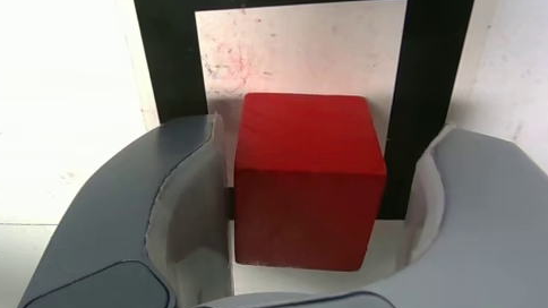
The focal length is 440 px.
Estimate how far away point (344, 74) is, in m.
0.140
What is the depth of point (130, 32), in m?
0.139
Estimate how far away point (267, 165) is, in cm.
11.6
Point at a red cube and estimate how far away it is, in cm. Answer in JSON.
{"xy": [309, 171], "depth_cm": 11.4}
